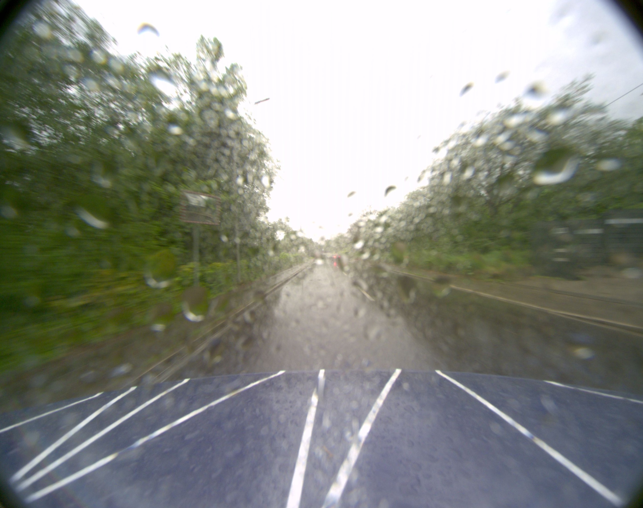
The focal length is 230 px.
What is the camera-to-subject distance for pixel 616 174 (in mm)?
10566

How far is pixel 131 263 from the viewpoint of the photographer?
5484mm

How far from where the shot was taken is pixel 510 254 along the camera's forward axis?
10864 millimetres

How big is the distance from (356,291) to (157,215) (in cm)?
863

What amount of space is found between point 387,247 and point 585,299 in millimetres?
31861

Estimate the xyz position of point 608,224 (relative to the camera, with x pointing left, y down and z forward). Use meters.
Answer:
(-11.94, -1.34, 9.43)

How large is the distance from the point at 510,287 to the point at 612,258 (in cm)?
461

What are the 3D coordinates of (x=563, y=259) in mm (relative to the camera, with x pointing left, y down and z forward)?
(-9010, 104, 8463)

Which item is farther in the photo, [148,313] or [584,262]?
[584,262]

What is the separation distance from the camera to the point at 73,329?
382 cm

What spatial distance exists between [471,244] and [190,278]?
1460 centimetres

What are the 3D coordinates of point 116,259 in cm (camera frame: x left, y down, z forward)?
(468, 6, 513)

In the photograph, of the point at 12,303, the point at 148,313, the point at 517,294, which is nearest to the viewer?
the point at 12,303

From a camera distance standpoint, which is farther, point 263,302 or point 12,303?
point 263,302

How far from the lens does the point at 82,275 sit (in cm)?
468

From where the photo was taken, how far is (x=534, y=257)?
970 centimetres

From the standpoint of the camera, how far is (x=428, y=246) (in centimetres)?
2271

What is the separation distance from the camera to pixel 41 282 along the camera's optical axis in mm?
4122

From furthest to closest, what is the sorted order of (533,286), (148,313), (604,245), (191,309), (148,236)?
(604,245) → (533,286) → (191,309) → (148,236) → (148,313)

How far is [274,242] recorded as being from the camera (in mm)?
24634

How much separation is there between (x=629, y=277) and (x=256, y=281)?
50.0ft

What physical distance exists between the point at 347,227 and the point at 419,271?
168 ft

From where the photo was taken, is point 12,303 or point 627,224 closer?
point 12,303
